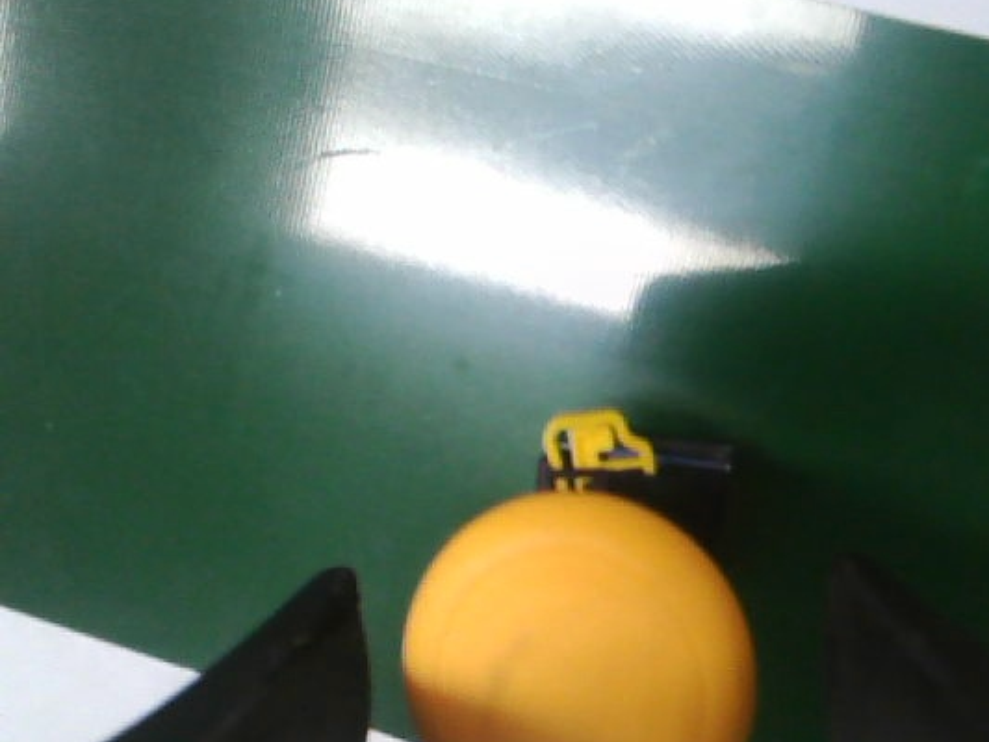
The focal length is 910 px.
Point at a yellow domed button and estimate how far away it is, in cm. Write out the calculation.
Pixel: (579, 653)
Endpoints: (405, 671), (754, 671)
Apparent span = 754 - 405 = 349 px
True span ≈ 4.0 cm
Depth = focal length · true span / apparent span = 910 · 4.0 / 349 = 10.4 cm
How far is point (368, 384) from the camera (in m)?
0.175
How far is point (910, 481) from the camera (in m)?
0.160
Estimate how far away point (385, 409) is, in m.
0.174
